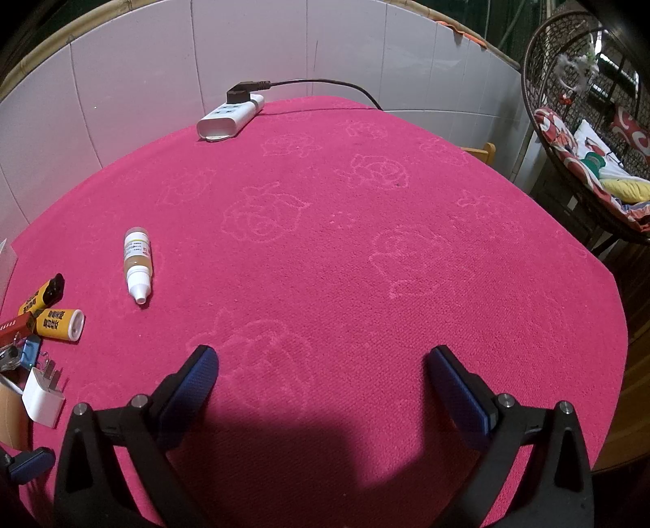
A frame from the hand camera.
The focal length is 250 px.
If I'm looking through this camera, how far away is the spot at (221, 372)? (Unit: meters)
0.107
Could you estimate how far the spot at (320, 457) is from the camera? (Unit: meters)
0.085
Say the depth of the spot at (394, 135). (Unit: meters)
0.262
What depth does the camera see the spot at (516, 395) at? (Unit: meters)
0.092
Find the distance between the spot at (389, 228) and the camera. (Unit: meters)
0.164
